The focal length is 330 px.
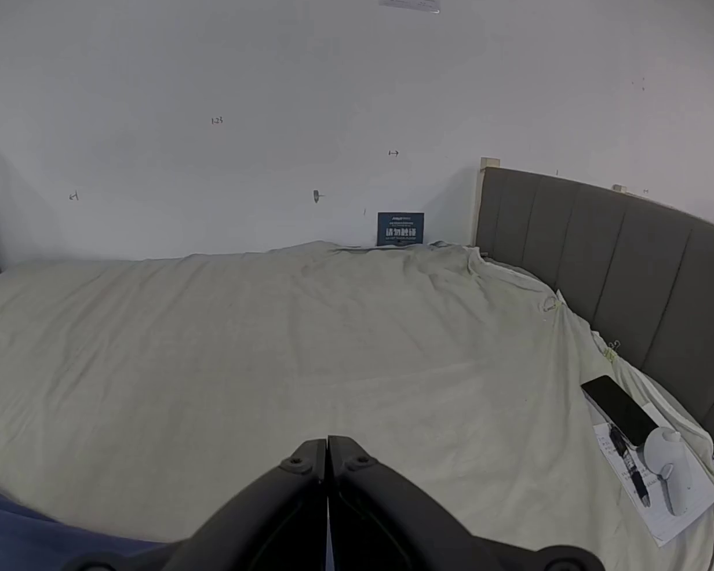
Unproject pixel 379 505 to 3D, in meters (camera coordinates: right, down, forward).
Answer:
(0.006, 0.051, 0.065)

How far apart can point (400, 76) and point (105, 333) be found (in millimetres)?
1169

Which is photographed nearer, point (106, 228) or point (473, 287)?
point (473, 287)

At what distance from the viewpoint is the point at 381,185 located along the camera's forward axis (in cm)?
115.4

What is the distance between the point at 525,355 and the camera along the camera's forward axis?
53.0 centimetres

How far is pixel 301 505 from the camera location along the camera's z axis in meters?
0.069

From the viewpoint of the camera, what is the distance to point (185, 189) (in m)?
1.042

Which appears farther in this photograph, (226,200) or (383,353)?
(226,200)

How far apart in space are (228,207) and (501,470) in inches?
43.69

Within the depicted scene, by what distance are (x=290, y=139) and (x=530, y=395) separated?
1022mm

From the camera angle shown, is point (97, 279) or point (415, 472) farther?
point (97, 279)

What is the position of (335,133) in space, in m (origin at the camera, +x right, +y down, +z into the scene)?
(-0.067, -0.526, 1.060)

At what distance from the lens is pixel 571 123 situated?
114.0 centimetres

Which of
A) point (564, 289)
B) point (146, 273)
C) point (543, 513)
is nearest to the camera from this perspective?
point (543, 513)

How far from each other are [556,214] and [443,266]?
1.152 feet

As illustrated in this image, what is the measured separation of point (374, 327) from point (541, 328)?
13.63 inches

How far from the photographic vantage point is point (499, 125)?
3.670 feet

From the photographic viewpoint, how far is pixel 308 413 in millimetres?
420

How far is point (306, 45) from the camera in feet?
3.029

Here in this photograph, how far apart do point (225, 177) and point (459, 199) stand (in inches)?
34.25

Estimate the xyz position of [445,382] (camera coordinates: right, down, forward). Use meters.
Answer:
(0.137, 0.147, 0.480)

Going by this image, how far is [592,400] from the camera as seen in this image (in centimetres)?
41.3

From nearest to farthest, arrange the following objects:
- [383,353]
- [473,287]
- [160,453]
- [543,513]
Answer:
1. [543,513]
2. [160,453]
3. [383,353]
4. [473,287]
